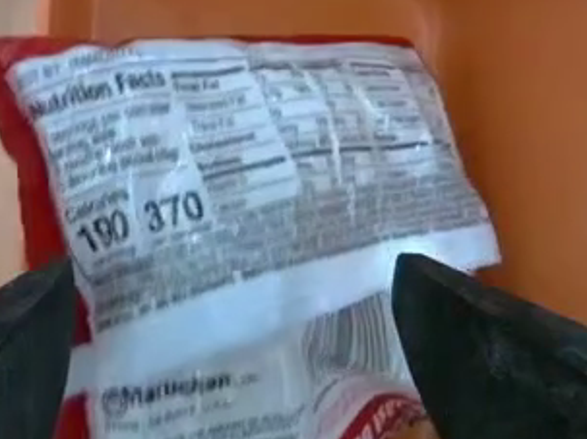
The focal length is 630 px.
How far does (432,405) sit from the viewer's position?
0.322ft

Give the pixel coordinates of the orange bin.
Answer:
(560,74)

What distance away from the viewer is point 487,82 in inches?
7.16

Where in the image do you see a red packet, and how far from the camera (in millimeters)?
(229, 217), 124 millimeters

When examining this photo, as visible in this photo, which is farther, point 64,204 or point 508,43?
point 508,43

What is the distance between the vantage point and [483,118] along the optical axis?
0.183m

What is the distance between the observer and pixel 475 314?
0.282 feet

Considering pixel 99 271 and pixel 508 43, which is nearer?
pixel 99 271

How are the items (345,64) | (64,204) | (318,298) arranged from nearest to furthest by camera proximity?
(64,204), (318,298), (345,64)

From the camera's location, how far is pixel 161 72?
0.122 m

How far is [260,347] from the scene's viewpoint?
0.128 meters

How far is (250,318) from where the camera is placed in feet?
0.405

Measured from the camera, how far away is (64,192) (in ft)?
0.354

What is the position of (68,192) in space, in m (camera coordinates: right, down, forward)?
(-0.040, -0.005, 0.108)

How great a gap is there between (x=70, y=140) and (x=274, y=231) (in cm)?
4.5

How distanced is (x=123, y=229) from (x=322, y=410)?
2.45 inches

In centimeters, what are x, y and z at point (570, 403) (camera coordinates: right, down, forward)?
(2.8, 1.9, 7.1)

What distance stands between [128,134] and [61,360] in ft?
0.145

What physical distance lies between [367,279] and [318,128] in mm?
35
